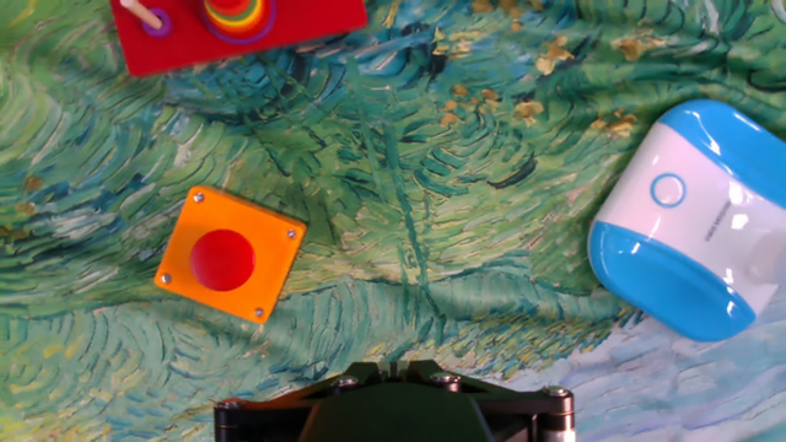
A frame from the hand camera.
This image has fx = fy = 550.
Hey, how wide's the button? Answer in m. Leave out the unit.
0.025
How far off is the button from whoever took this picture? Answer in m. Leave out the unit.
0.425
